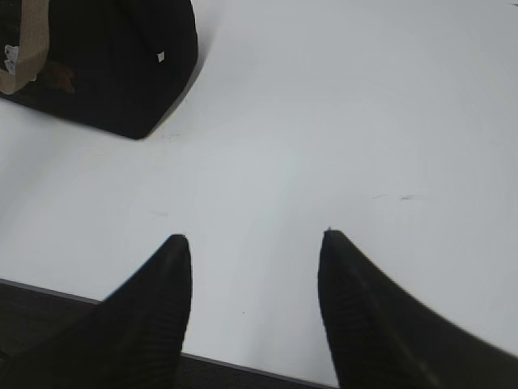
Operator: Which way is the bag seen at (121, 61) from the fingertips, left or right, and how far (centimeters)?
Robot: Roughly 12.8 centimeters left for the bag seen at (121, 61).
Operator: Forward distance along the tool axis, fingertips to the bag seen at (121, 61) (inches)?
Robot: About 12.3 inches, forward only.
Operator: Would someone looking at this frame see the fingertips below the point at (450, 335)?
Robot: No.
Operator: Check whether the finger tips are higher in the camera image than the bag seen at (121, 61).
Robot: No.
